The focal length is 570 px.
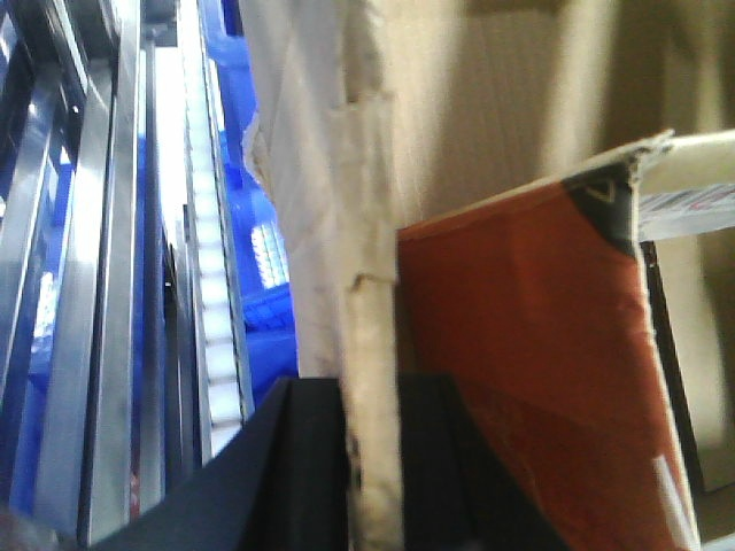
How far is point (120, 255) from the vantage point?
476 mm

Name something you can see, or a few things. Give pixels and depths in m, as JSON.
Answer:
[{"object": "smaller red-faced cardboard box", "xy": [528, 367], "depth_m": 0.153}]

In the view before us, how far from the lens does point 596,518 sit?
145 mm

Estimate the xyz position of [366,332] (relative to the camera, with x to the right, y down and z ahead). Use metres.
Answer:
(0.002, 0.011, 0.079)

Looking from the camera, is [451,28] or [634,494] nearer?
[634,494]

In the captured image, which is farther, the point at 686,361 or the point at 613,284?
the point at 686,361

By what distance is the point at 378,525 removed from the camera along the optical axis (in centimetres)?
7.3

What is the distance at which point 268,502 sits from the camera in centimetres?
7.4

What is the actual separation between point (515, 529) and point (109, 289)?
1.471ft

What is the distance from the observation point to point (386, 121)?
0.253 feet

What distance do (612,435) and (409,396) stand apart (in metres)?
0.064

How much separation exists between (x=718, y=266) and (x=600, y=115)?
0.103m

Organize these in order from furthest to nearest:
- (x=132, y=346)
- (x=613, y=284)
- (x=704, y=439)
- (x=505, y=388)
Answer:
(x=132, y=346) > (x=704, y=439) > (x=505, y=388) > (x=613, y=284)

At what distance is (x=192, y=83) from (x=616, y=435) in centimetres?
60.2

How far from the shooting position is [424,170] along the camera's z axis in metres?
0.280

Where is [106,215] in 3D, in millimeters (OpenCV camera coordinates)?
(-217, -31, 502)

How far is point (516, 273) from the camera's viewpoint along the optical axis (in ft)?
0.470

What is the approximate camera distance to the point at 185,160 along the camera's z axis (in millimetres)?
561
